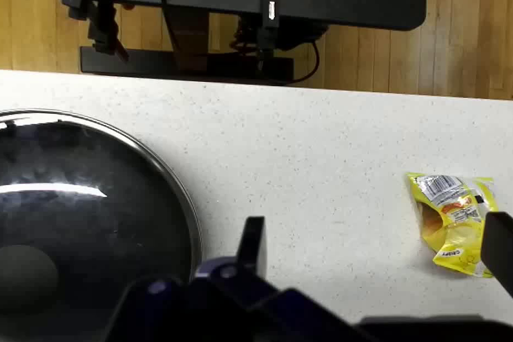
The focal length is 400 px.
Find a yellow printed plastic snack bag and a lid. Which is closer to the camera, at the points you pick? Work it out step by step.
Yellow printed plastic snack bag: at (456, 201), depth: about 48.1 cm
Lid: at (70, 220), depth: about 42.5 cm
Comparison: 42.5 < 48.1
Closer: lid
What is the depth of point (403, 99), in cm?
50.5
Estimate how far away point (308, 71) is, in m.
1.358
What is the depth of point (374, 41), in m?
1.421
